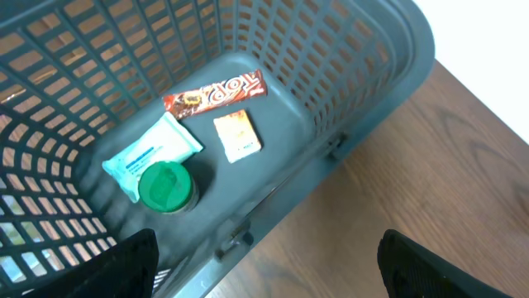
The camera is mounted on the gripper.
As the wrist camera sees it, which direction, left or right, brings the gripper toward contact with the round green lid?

left

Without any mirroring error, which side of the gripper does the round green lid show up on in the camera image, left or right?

left

